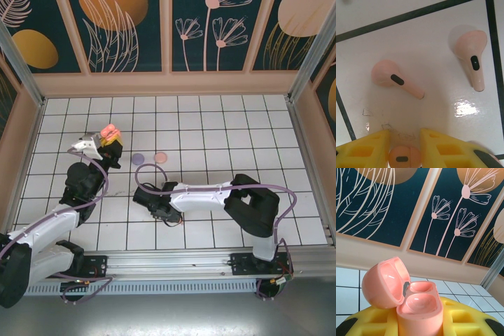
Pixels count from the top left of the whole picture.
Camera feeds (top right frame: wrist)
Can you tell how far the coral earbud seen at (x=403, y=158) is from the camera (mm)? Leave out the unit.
90
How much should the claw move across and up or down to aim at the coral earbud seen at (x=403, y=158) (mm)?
left: 1, then down: 10
